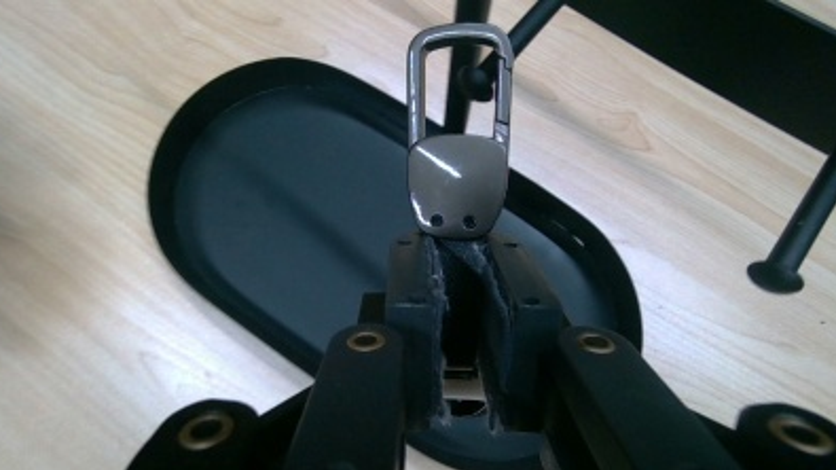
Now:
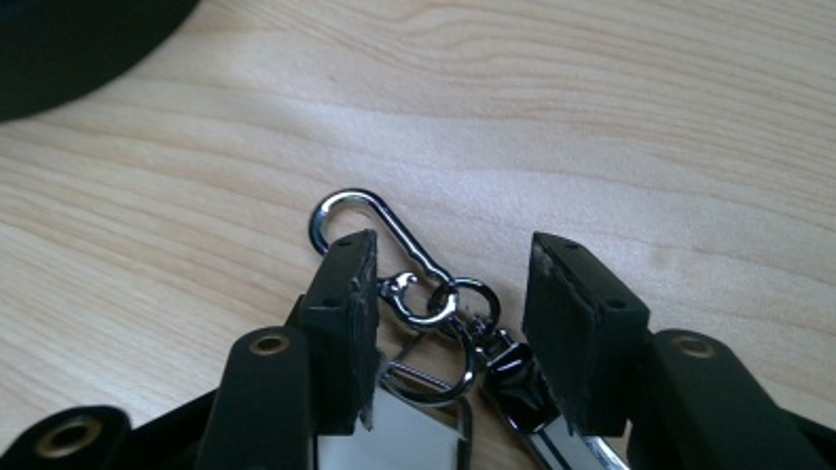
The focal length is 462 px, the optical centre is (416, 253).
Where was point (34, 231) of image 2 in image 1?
out of view
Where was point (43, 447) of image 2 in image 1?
on the gripper
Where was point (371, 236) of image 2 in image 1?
on the gripper
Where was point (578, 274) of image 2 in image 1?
on the gripper
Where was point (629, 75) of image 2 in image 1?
out of view
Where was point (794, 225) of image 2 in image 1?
out of view
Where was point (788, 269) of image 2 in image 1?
out of view
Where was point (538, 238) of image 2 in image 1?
on the gripper
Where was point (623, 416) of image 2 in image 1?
on the gripper
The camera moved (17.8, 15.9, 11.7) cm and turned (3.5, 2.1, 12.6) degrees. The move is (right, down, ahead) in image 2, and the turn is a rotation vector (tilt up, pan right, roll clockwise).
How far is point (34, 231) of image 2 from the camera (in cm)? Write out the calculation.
Same point in image 1: out of view, so can't triangulate
Depth ~ 12.4 cm
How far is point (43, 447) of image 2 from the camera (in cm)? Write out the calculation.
Same point in image 1: it moves with the camera, so can't triangulate
Depth ~ 5.2 cm
